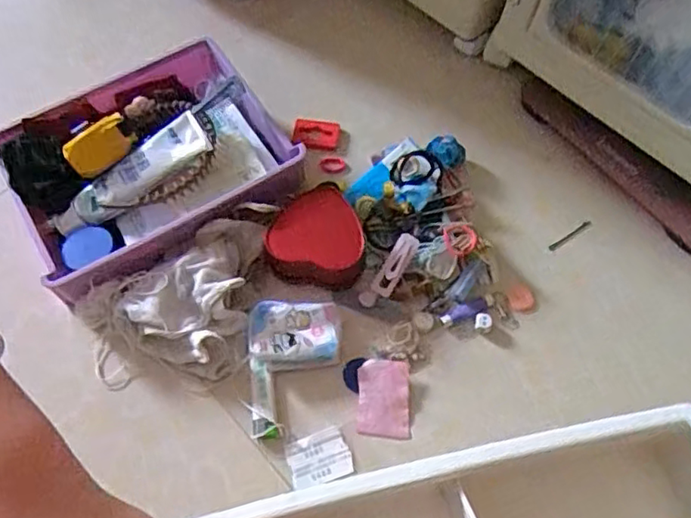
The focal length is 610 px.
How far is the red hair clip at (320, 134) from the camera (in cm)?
67.0
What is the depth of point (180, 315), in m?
0.53
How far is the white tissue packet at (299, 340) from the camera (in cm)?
54.9
